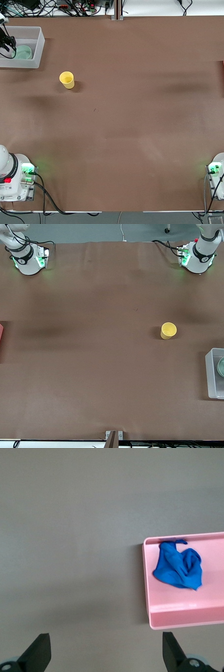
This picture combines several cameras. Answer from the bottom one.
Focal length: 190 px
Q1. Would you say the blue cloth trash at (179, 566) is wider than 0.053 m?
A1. Yes.

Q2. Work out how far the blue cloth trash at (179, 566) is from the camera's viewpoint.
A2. Approx. 525 mm.

